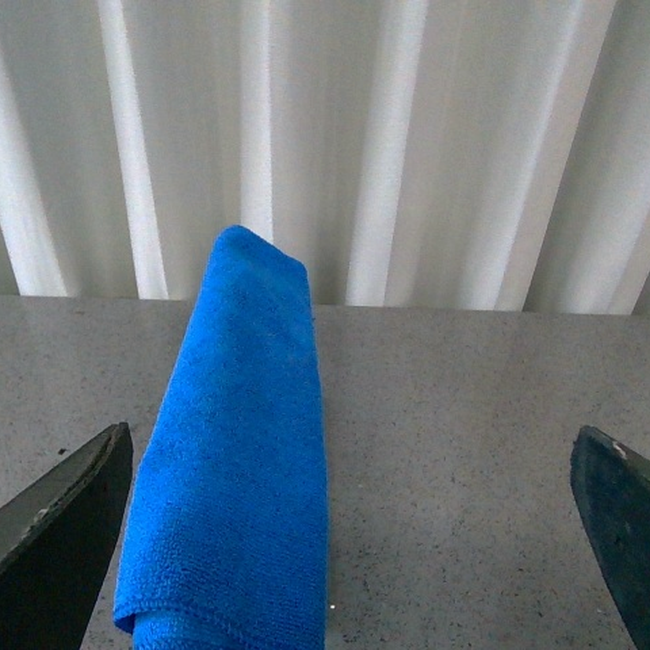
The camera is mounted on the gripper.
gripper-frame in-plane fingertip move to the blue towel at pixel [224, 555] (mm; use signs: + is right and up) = (-40, -126)
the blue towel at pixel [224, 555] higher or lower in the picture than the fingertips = lower
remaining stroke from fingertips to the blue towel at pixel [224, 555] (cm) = 7
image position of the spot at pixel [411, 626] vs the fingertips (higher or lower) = lower
